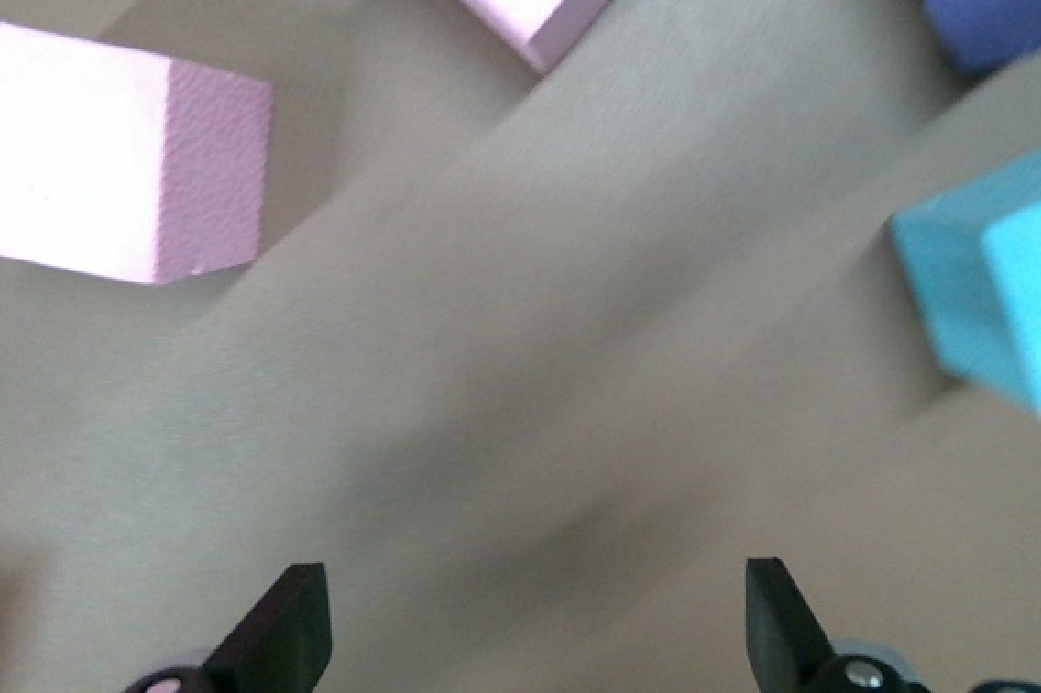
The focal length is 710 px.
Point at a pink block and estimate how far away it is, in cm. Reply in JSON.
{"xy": [129, 149], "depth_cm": 18.7}
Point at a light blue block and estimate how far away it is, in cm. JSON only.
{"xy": [1036, 264], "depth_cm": 18.8}
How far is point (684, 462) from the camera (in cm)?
26.1
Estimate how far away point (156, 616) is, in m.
0.273
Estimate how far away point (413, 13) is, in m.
0.231
